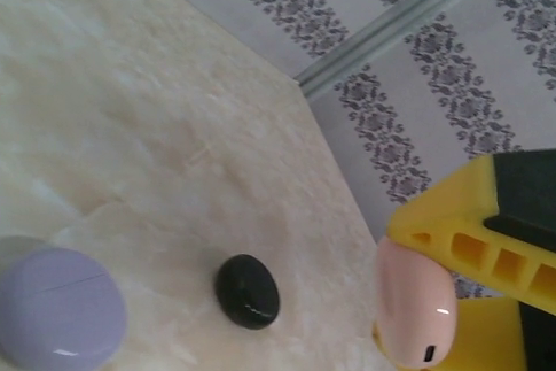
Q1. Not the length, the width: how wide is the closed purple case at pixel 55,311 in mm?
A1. Around 46 millimeters, I'd say.

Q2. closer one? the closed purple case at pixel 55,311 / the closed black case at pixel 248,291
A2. It's the closed purple case.

